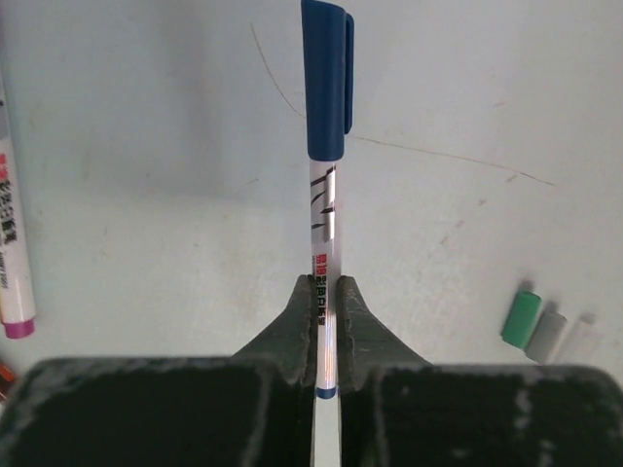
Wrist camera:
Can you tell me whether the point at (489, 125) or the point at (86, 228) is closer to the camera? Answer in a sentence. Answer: The point at (86, 228) is the nearer one.
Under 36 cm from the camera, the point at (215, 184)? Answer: Yes.
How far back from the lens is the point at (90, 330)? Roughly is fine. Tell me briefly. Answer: Close to 17 cm.
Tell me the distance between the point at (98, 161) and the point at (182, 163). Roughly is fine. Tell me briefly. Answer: Best guess: 3 cm.
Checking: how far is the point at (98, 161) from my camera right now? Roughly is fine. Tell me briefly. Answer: About 15 cm.
